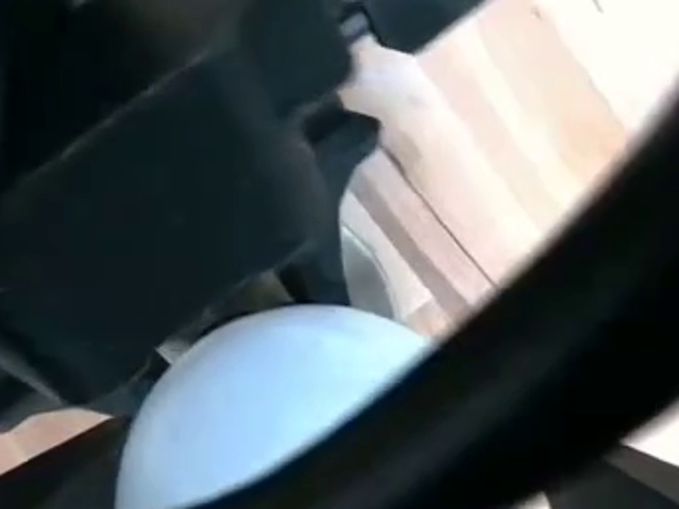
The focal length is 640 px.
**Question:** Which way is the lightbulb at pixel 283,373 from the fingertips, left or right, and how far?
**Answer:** 0.011 m to the left to line up with the lightbulb at pixel 283,373.

